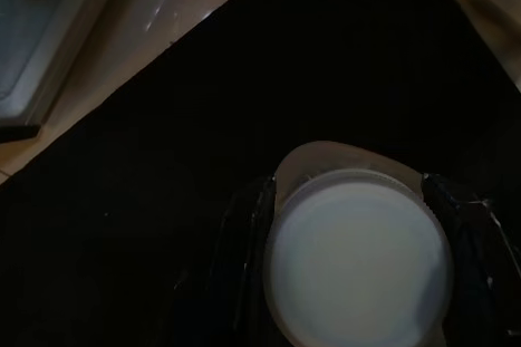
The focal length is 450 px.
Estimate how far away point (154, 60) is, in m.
0.536
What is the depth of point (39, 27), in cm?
47.7
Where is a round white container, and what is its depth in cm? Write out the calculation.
Position in the image: (357, 273)
Edge pixels: (266, 246), (452, 272)
Span in pixels = √((452 − 266)² + (272 − 246)²) = 188 px
Real span ≈ 3.5 cm
Depth = focal length × real span ÷ span in pixels = 450 × 3.5 ÷ 188 = 8.4 cm
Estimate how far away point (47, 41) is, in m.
0.481
